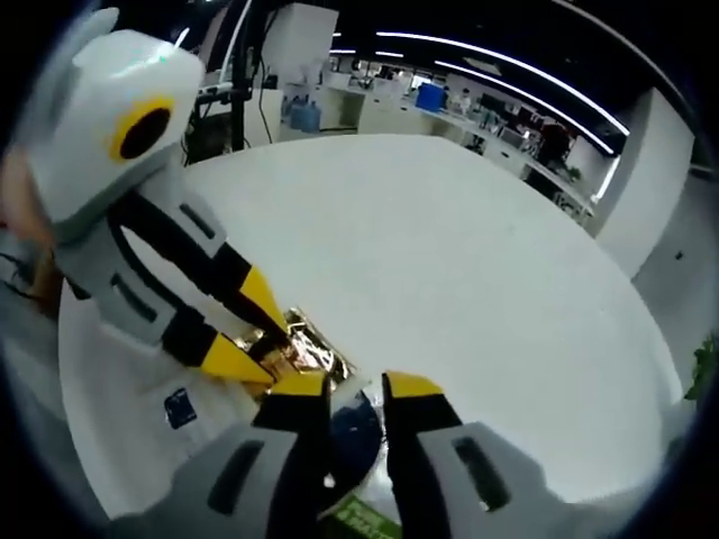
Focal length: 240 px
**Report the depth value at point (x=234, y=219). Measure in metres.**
0.224

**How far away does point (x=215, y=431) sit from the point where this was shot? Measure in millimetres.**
92

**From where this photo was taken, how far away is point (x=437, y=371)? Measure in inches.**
5.8

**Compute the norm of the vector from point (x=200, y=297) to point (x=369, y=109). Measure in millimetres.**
2864

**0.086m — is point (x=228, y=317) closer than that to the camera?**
no

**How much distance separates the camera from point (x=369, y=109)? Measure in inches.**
90.7

